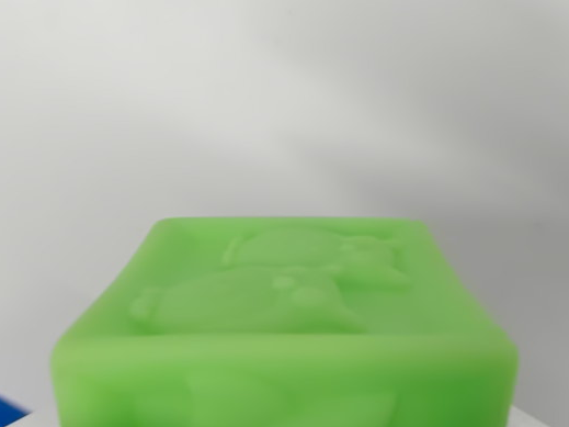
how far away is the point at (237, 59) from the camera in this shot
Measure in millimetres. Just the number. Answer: 216
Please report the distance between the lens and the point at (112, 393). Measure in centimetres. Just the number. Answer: 7.0
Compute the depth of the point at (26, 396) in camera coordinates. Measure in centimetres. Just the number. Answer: 25.6
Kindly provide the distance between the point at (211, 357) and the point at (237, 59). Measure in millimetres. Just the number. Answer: 166
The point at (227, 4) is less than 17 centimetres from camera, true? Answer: No
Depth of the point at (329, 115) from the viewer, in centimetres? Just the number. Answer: 22.1
